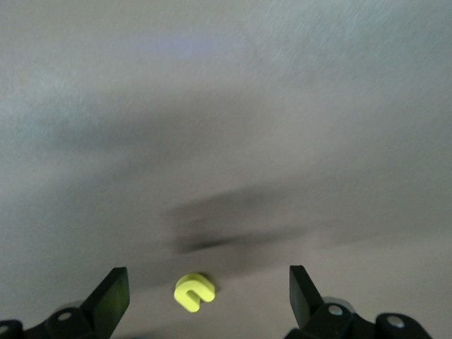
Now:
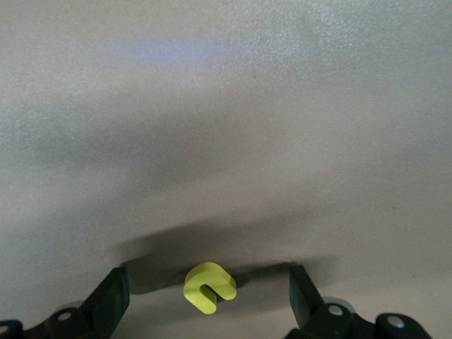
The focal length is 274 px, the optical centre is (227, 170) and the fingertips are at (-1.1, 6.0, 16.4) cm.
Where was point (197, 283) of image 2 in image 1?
[185, 288]
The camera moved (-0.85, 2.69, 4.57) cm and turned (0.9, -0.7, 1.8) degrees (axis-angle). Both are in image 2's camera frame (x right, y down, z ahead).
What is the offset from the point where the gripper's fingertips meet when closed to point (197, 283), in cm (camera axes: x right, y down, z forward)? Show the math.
Same point in image 1: (185, 288)
Lens distortion: small, but the parallax is too slight for a reliable depth
Depth ≈ 14.0 cm
Right of the camera = (x - centre x) * depth / focal length = (197 - 227) * 14.0 / 274 = -1.5 cm
Down from the camera = (y - centre y) * depth / focal length = (283 - 170) * 14.0 / 274 = 5.8 cm
Offset = (right, down, depth) - fingertips = (-1.5, 5.8, 14.0) - (-1.1, 6.0, 16.4) = (-0.4, -0.2, -2.4) cm
Is that point where the fingertips would close? yes
